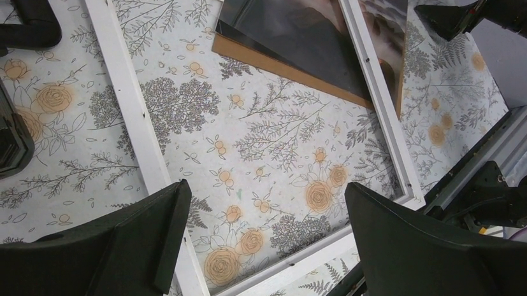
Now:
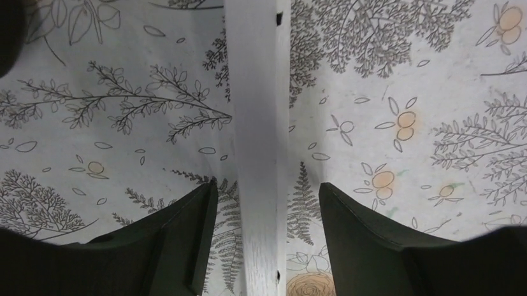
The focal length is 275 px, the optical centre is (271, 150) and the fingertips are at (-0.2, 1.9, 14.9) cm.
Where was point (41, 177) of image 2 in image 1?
[27, 236]
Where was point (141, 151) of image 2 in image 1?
[91, 199]
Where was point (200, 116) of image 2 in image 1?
[120, 171]
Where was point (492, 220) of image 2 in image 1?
[293, 180]
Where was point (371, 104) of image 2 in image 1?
[200, 142]
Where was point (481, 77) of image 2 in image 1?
[239, 120]
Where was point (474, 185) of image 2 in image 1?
[270, 165]
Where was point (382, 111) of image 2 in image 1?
[206, 144]
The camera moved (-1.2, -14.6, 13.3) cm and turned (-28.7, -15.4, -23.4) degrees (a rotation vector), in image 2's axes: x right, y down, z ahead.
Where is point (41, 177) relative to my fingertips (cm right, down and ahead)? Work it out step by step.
Same point in image 1: (27, 236)
Lens distortion: small
Corrected for the turn = (27, 236) rotated by (28.7, 15.4, 23.4) degrees = (141, 17)
Disparity in y = 17 - 177 = -160 px
Pixels from centre = 17 - 150 = -133 px
Depth = (focal length * move down - pixels from centre * move ahead) / disparity = (275 * (-14.6) - (-133) * 13.3) / (-160) = (-4015 - (-1768.9)) / (-160) = -2246.1 / (-160) = 14.0 cm
Right of the camera: about -11.9 cm
Down from the camera: about 1.4 cm
Offset = (right, down, depth) - fingertips = (-11.9, 1.4, 14.0) - (-0.2, 1.9, 14.9) = (-11.7, -0.5, -0.9) cm
Would closing now pinch that exact spot? no
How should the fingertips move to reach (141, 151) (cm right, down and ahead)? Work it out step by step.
Same point in image 1: (91, 199)
Lens distortion: small
Corrected for the turn = (91, 199) rotated by (28.7, 15.4, 23.4) degrees = (194, 3)
Disparity in y = 3 - 151 = -148 px
Pixels from centre = 3 - 150 = -147 px
Depth = (focal length * move down - pixels from centre * move ahead) / disparity = (275 * (-14.6) - (-147) * 13.3) / (-148) = (-4015 - (-1955.1)) / (-148) = -2059.9 / (-148) = 13.9 cm
Right of the camera = (x - centre x) * depth / focal length = (141 - 271) * 13.9 / 275 = -6.6 cm
Down from the camera = (y - centre y) * depth / focal length = (151 - 150) * 13.9 / 275 = 0.1 cm
Offset = (right, down, depth) - fingertips = (-6.6, 0.1, 13.9) - (-0.2, 1.9, 14.9) = (-6.4, -1.8, -1.0) cm
Would closing now pinch that exact spot? no
